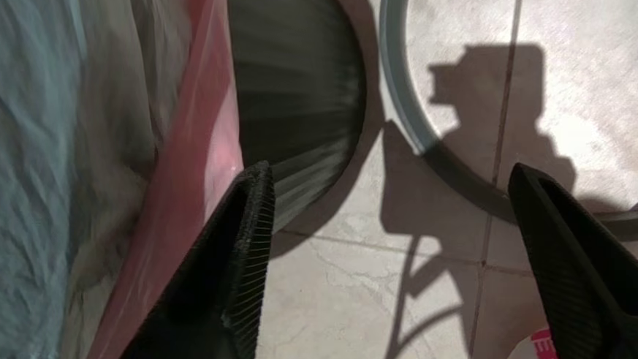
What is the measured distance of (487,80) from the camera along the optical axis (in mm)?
292

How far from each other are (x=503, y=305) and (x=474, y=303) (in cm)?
2.0

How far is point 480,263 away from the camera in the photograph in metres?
0.314

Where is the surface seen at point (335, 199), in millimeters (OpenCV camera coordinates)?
(13, 15, 348)

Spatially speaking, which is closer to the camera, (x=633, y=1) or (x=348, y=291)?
(x=633, y=1)

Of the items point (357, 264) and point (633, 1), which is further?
point (357, 264)

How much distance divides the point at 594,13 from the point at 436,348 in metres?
0.244

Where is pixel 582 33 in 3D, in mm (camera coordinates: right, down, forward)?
(157, -87, 268)

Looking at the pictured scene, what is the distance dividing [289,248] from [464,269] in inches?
5.26

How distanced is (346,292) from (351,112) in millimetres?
137

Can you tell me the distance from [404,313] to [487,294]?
6.3 centimetres

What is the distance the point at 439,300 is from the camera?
12.95 inches

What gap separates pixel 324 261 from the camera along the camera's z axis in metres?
0.358

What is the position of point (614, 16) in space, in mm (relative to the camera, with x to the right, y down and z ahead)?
(172, -95, 260)

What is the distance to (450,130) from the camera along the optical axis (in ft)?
1.003

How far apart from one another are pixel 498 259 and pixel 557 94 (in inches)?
4.50

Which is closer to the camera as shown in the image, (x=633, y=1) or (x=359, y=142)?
(x=633, y=1)

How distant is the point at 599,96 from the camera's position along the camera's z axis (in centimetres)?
27.0

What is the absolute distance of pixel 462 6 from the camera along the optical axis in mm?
290

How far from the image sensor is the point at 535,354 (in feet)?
0.841

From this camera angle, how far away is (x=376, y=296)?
13.63 inches
